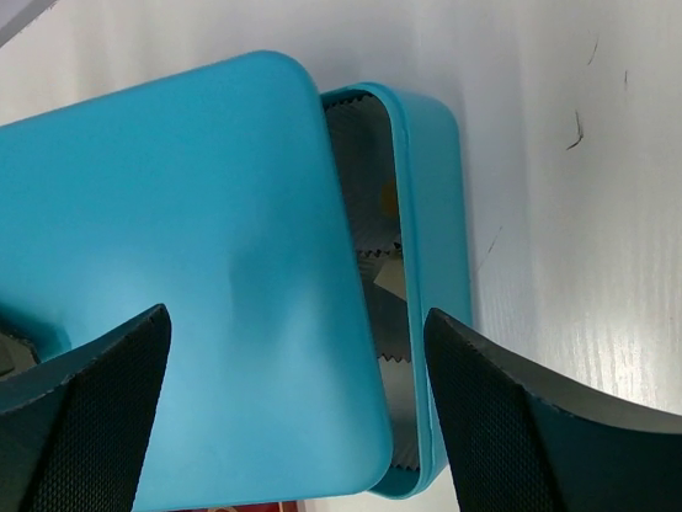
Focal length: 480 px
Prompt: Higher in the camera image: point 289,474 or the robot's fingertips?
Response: The robot's fingertips are higher in the camera image.

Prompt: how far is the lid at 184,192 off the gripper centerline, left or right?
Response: Best guess: 1.7 inches left.

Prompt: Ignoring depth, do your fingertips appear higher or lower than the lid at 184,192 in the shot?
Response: In the shot, the fingertips appear lower than the lid at 184,192.

